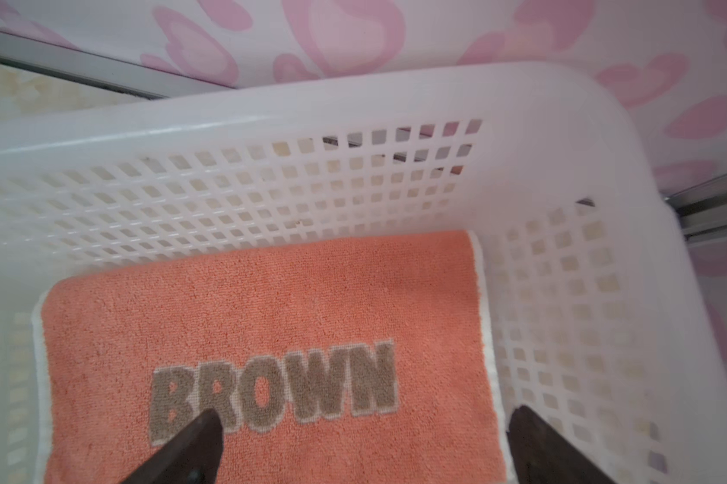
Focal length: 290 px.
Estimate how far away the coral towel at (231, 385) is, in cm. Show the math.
Real size ≈ 25.3 cm
Edges: (51, 406), (490, 355)
Size in pixels = √((490 - 51)² + (406 - 355)²) = 442 px
Distance from the camera = focal length × real size / size in pixels = 290 × 25.3 / 442 = 16.6 cm
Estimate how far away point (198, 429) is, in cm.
8.3
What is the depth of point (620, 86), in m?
0.16
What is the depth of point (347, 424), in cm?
17.0
